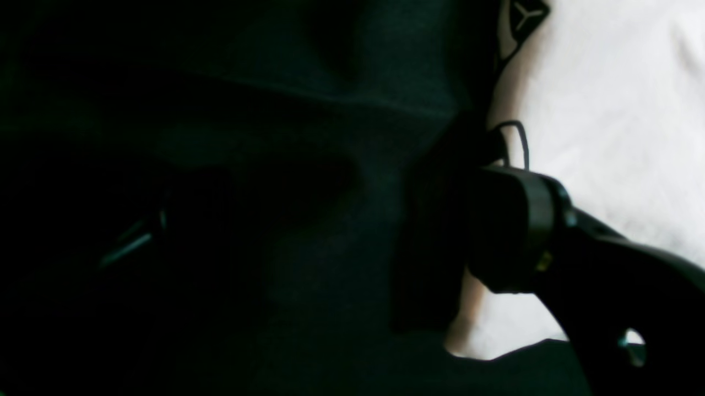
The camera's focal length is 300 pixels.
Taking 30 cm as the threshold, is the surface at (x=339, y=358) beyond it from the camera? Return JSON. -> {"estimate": false}
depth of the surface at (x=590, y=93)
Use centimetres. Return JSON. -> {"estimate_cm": 13.5}
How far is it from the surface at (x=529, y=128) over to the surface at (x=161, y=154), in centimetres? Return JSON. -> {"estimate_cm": 15.3}
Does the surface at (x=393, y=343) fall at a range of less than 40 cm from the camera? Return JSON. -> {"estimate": true}
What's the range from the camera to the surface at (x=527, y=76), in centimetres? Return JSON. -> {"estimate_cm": 12.2}
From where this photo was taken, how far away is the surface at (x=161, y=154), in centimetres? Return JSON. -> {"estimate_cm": 12.0}
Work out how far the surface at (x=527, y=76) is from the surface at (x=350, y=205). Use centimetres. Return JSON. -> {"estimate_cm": 9.2}
